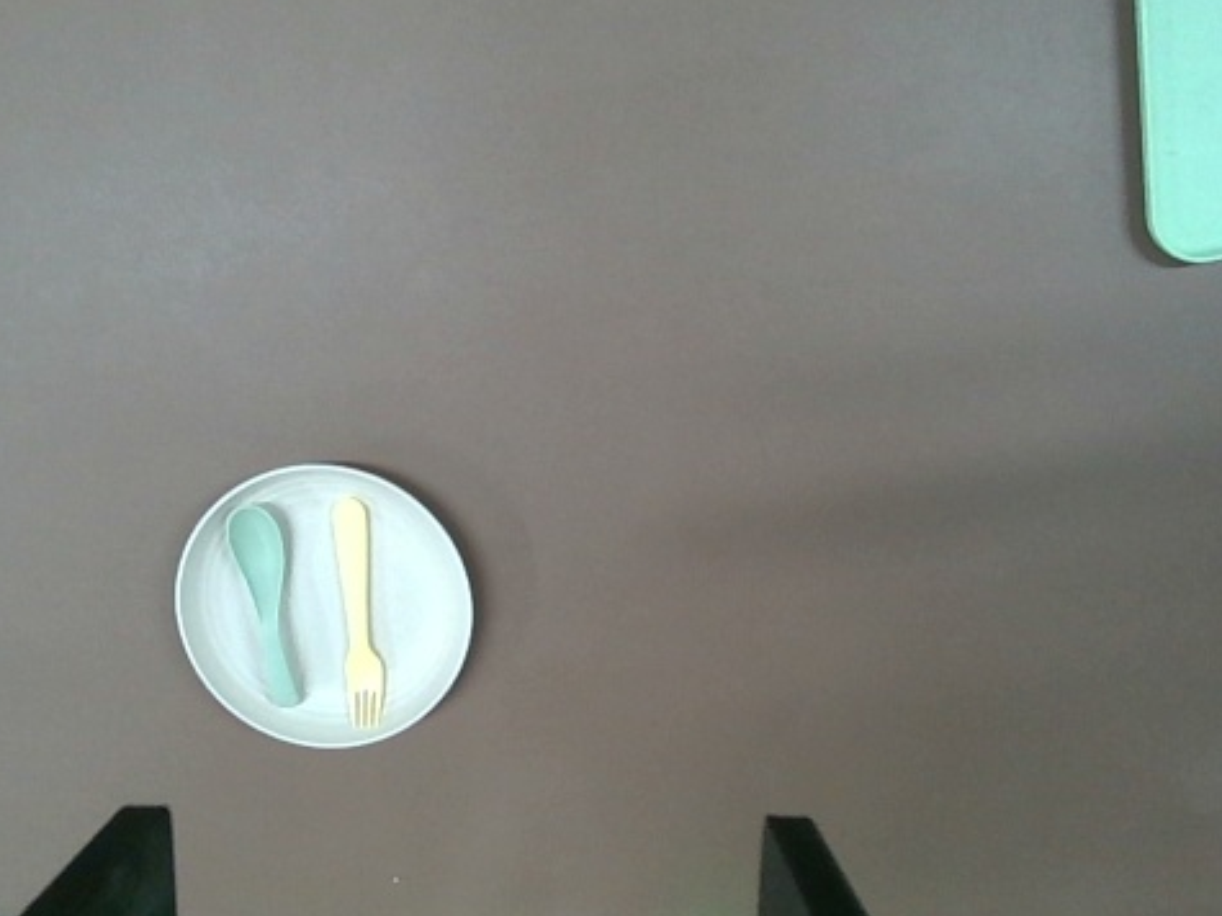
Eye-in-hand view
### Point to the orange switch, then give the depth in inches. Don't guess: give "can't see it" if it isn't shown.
can't see it

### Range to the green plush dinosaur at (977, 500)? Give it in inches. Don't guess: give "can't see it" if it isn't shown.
can't see it

